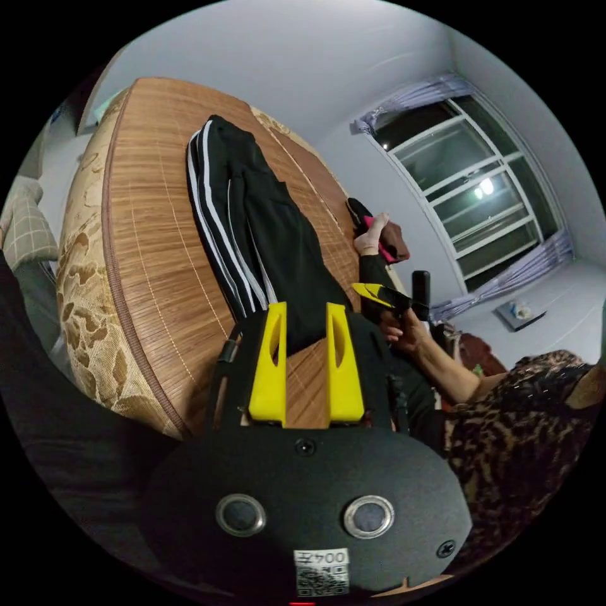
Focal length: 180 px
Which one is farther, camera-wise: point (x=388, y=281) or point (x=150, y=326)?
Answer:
Point (x=388, y=281) is the more distant one.
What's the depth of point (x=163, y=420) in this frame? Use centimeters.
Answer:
I'd estimate 13.3 centimetres.
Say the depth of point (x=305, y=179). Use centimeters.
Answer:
Maybe 71.6 centimetres.
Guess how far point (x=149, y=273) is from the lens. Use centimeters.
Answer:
Depth: 17.3 centimetres.
